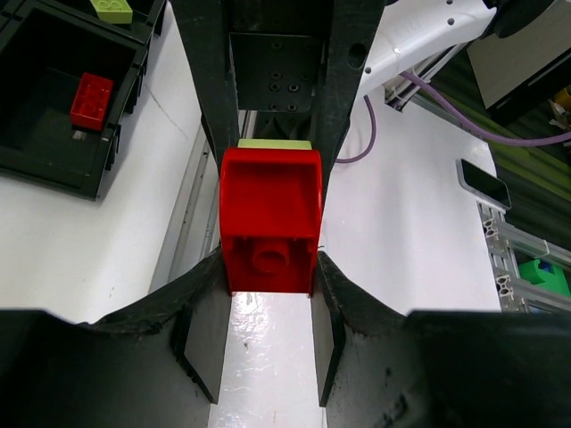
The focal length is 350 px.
the spot at pixel [338, 201] range from camera: 54.6 cm
the spot at pixel [177, 71] camera range: 50.9 cm
the spot at pixel [442, 390] camera depth: 3.4 cm
depth of the spot at pixel [418, 33]: 37.5 cm
farther from camera (the spot at pixel [233, 242] vs the spot at pixel [105, 34]): the spot at pixel [105, 34]
3D distance between the spot at pixel [105, 34] and the spot at pixel [338, 201]: 37.0 cm
distance the spot at pixel [442, 390] to the spot at pixel [323, 323]: 7.0 cm
